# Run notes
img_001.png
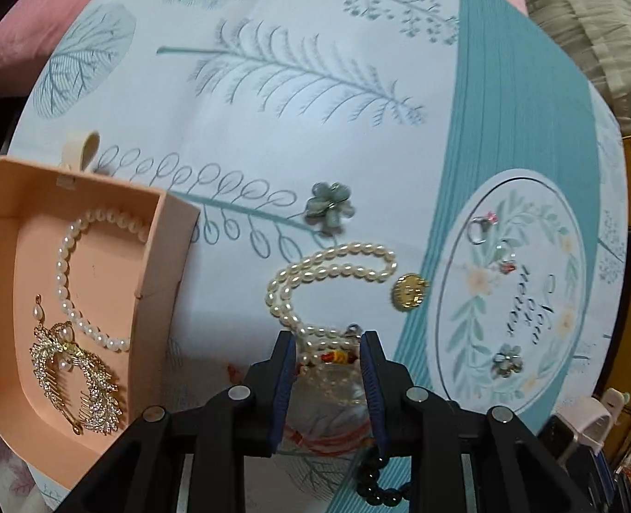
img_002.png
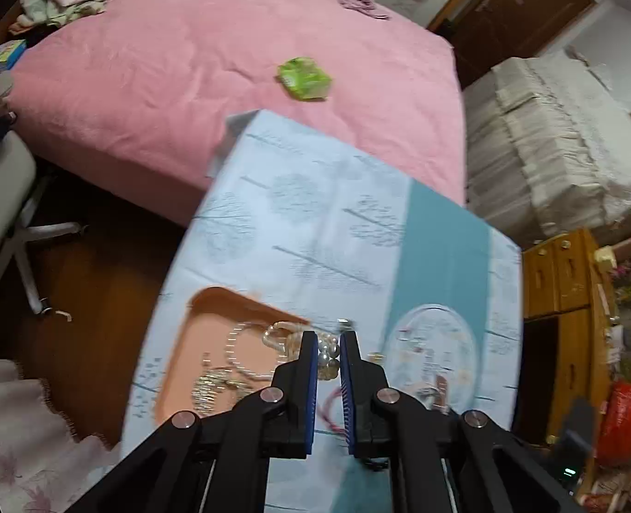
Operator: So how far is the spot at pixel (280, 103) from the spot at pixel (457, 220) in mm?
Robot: 493 mm
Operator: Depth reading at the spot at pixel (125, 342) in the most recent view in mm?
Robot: 785 mm
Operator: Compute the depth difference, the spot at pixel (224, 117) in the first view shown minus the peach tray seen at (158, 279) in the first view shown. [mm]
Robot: 32 mm
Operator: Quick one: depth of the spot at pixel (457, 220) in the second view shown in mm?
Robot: 519 mm
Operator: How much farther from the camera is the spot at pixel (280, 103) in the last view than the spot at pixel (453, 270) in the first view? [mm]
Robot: 477 mm
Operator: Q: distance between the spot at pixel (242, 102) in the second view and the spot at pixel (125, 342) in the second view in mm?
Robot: 833 mm
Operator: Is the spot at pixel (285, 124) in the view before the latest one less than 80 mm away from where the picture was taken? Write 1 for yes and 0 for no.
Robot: 0
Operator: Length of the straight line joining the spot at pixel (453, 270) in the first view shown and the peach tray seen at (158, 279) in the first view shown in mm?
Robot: 150 mm
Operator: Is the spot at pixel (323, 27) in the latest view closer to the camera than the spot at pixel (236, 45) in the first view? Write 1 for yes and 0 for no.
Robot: 0
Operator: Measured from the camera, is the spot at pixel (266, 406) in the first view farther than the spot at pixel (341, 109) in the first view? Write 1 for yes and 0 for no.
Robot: 0
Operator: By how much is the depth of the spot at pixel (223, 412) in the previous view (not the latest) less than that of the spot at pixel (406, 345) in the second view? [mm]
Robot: 322 mm
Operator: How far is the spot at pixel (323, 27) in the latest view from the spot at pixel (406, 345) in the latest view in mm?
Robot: 1160 mm
